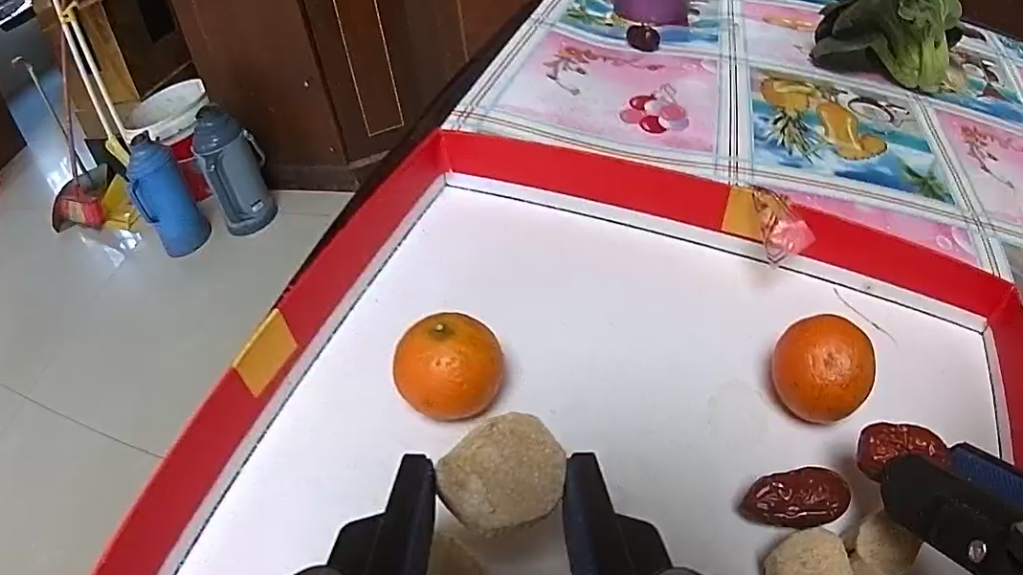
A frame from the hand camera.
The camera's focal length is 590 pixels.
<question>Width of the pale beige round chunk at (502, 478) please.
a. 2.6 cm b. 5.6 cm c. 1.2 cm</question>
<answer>a</answer>
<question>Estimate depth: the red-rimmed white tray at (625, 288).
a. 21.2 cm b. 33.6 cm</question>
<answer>a</answer>
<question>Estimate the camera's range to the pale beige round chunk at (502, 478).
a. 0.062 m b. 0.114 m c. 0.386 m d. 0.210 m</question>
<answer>b</answer>
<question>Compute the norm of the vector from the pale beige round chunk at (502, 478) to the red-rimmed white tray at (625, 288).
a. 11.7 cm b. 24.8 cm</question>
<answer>a</answer>
